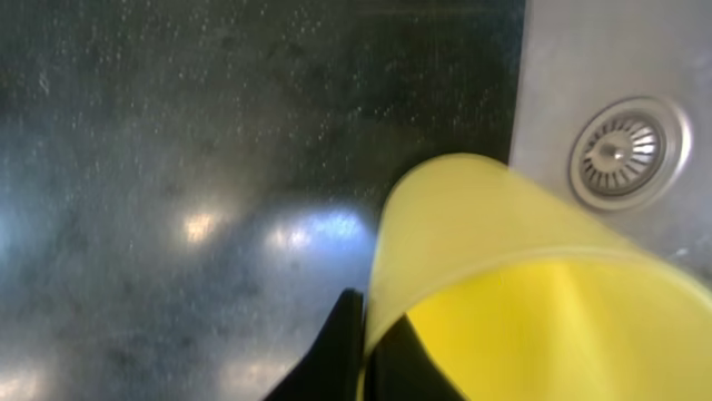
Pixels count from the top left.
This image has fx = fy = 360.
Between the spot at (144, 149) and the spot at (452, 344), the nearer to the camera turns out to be the spot at (452, 344).
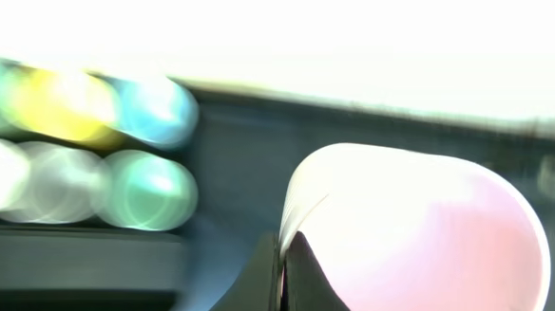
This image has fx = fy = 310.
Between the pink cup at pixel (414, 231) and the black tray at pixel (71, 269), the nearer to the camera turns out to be the pink cup.
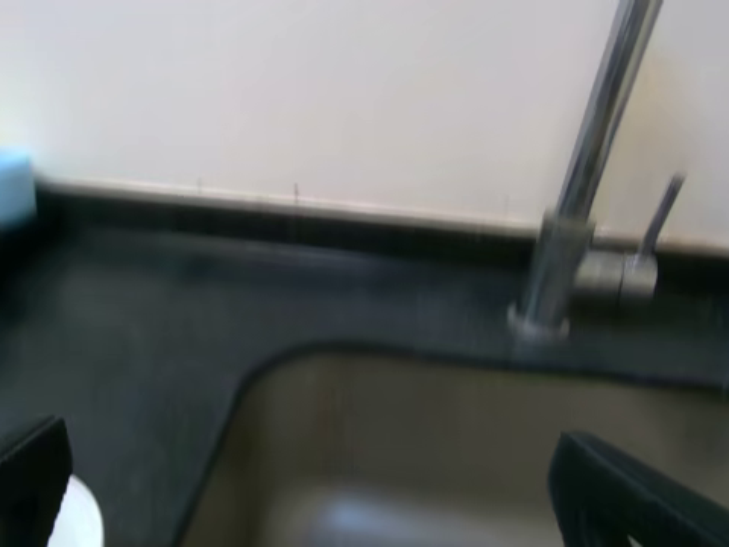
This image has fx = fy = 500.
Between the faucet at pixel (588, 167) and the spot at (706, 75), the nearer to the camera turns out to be the faucet at pixel (588, 167).
